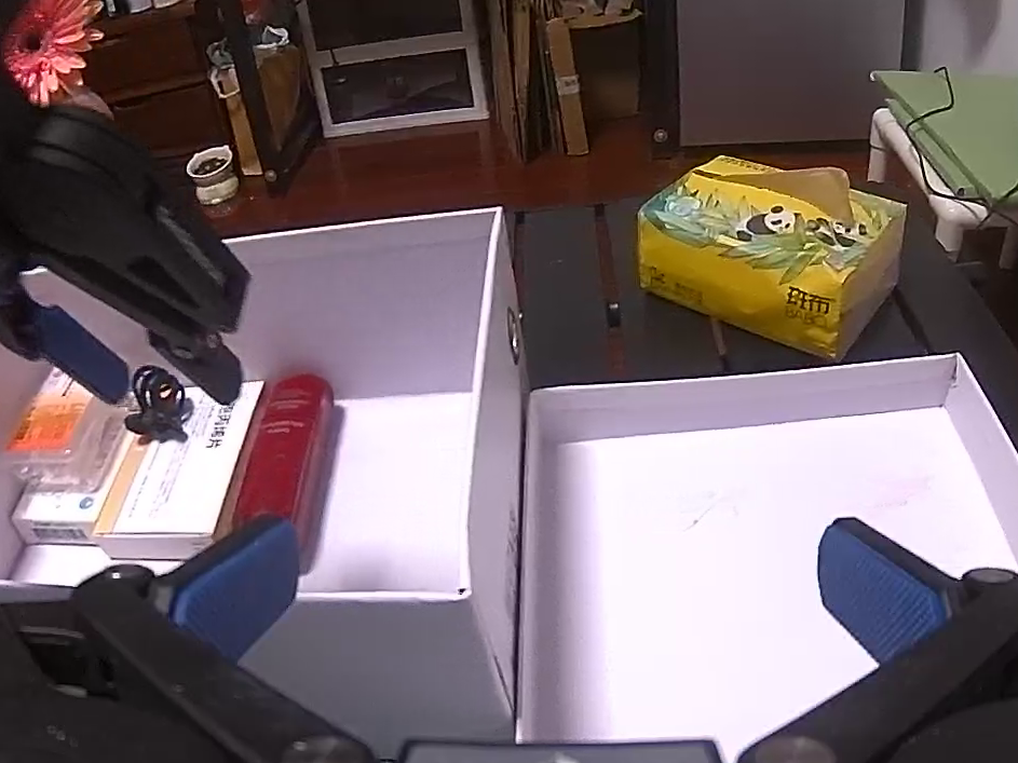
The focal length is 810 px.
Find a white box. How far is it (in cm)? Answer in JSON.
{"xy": [394, 639], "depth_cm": 21.7}
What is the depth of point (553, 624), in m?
0.316
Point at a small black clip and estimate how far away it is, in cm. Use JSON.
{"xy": [161, 396], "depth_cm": 39.1}
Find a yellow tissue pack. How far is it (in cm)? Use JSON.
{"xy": [784, 255], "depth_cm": 42.0}
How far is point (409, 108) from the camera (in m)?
2.037
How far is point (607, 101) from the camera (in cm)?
187.8
